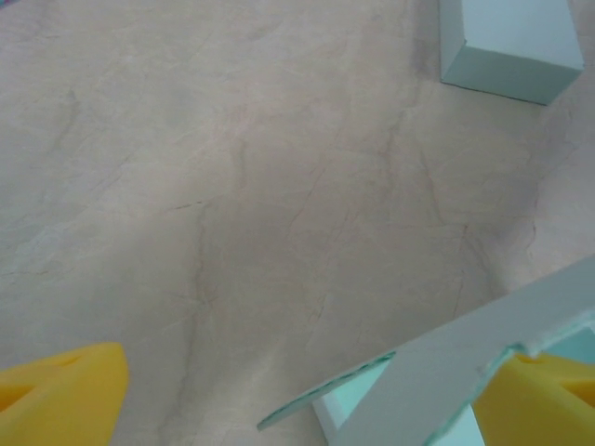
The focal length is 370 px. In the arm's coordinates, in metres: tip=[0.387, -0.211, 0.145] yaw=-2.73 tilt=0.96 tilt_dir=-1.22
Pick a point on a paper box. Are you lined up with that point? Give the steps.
Paper box: pixel (513, 48)
Spot straight below the gripper: (274, 395)
Error right in the image ≈ 0.190 m
Error up in the image ≈ 0.255 m
Image right, in the arm's axes = (cos(yaw), sin(yaw)) = (cos(-2.73), sin(-2.73)) = (-0.916, -0.400)
Image up, in the arm's axes = (-sin(yaw), cos(yaw)) = (0.400, -0.916)
Move = error right · image right + error up · image up = 0.190 · (-0.916, -0.400) + 0.255 · (0.400, -0.916) = (-0.072, -0.310) m
Goal = tip + move = (0.387, -0.211) + (-0.072, -0.310) = (0.315, -0.521) m
Distance to move = √((-0.072)² + (-0.310)²) = 0.318 m
Lined up (within 0.02 m)? 0.318 ≥ 0.02, so no
